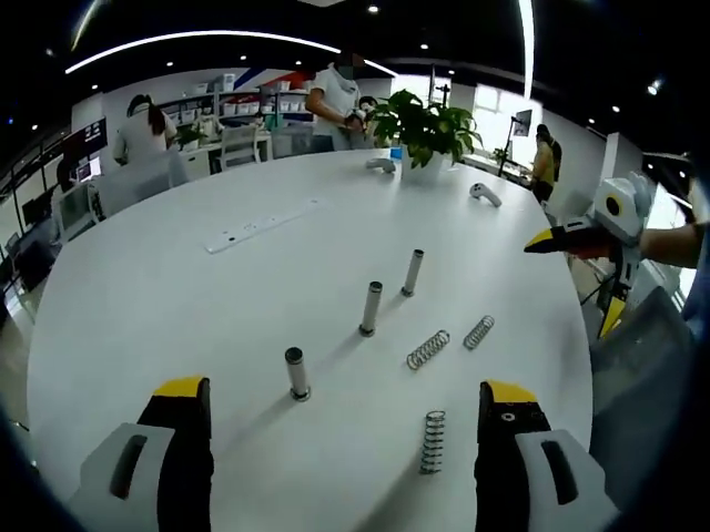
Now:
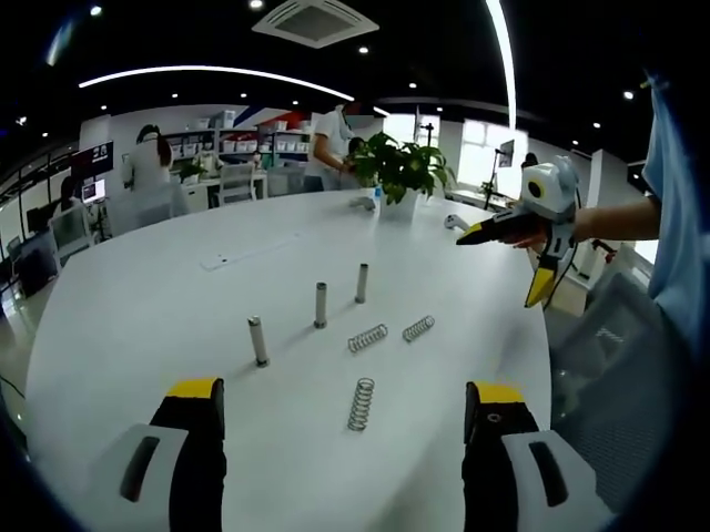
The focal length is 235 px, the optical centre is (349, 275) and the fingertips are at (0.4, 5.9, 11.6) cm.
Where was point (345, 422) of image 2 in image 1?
[415, 463]
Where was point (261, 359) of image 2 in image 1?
[299, 391]
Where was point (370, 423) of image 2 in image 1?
[442, 464]
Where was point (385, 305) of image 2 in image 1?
[436, 298]
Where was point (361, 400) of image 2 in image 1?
[430, 436]
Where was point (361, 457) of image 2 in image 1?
[434, 503]
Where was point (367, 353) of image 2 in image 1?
[428, 368]
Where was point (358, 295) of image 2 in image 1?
[407, 286]
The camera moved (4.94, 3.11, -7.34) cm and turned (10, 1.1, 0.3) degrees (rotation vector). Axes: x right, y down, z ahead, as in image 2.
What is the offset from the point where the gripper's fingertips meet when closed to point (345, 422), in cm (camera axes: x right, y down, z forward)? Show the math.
Match in image 1: (415, 463)
Lens distortion: too large to triangulate
Depth ≈ 17.1 cm
Right of the camera ≈ -0.3 cm
Down from the camera ≈ 12.6 cm
Offset = (right, down, depth) − fingertips = (-0.3, 12.6, 17.1) − (0.4, 5.9, 11.6) = (-0.7, 6.7, 5.5) cm
Would closing now pinch that exact spot? no
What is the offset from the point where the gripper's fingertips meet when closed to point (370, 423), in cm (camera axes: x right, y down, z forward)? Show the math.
Match in image 1: (442, 464)
Lens distortion: too large to triangulate
Depth ≈ 17.1 cm
Right of the camera ≈ 1.8 cm
Down from the camera ≈ 12.7 cm
Offset = (right, down, depth) − fingertips = (1.8, 12.7, 17.1) − (0.4, 5.9, 11.6) = (1.4, 6.8, 5.5) cm
Would closing now pinch that exact spot? no
